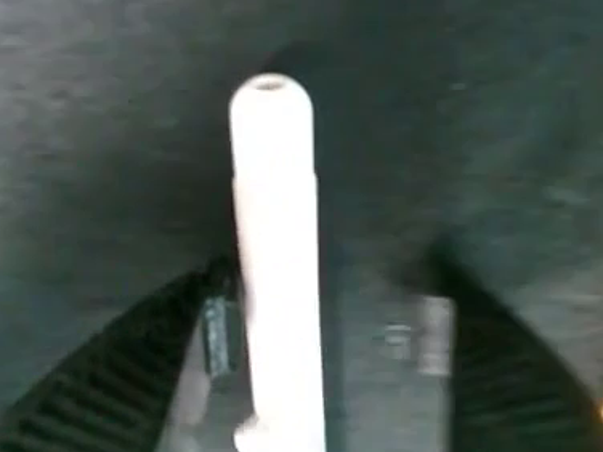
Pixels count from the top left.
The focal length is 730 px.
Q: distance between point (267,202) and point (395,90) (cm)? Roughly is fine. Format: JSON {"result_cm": 3}
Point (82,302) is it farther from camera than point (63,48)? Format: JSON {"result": true}
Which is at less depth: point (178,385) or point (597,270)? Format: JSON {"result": "point (178,385)"}
